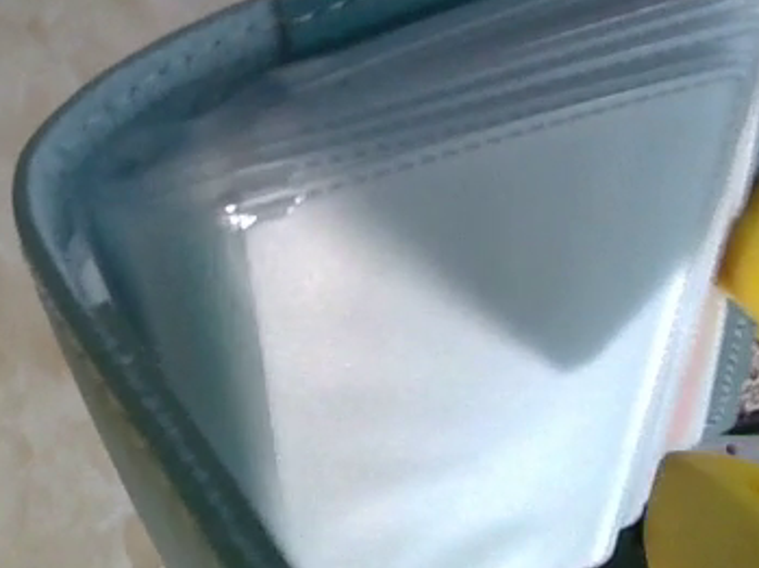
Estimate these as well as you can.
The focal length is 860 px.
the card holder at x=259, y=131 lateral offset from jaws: Left: 0.003 metres
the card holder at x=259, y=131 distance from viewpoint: 0.081 metres
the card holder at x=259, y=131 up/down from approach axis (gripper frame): Up: 0.041 metres
